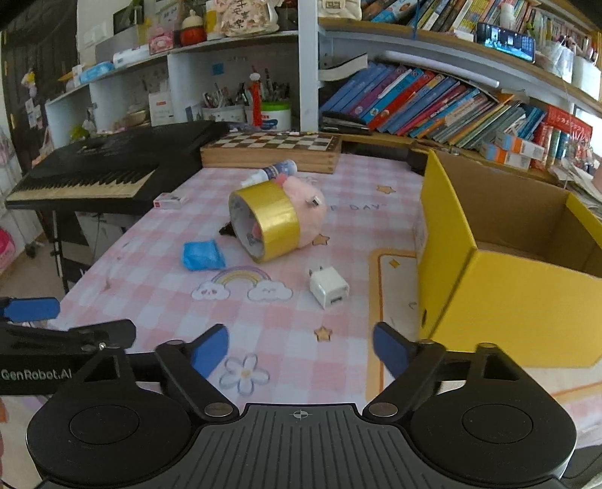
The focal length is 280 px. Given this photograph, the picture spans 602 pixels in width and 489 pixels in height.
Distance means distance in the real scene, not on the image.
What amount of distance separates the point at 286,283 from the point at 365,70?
584mm

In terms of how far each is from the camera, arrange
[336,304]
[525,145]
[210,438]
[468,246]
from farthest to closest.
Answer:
[525,145] → [336,304] → [468,246] → [210,438]

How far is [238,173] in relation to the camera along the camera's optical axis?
528 millimetres

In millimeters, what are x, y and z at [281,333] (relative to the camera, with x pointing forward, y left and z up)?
(241, 19, -64)

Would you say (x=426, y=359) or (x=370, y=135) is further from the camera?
(x=370, y=135)

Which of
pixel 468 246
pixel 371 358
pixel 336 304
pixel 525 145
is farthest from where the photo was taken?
pixel 525 145

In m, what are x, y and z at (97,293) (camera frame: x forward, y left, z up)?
(0.272, 0.247, -0.040)

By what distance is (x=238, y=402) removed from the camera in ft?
0.62

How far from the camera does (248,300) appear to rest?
271mm

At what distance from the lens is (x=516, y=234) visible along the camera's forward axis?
1.071ft

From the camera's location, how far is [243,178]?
50.3 cm

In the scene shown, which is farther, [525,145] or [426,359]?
[525,145]

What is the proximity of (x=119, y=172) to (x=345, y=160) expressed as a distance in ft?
1.74

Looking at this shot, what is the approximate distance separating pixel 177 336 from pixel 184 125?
63.7cm

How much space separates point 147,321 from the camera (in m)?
0.25

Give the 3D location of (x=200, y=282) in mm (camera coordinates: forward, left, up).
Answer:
(291, 110, -24)

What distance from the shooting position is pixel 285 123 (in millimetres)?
683

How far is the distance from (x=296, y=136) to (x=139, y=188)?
13.62 inches

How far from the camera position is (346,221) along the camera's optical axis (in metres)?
0.38

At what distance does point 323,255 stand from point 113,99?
107.1 centimetres

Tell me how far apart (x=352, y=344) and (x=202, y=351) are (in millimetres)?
161

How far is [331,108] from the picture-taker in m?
0.64

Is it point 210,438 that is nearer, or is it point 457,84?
point 210,438
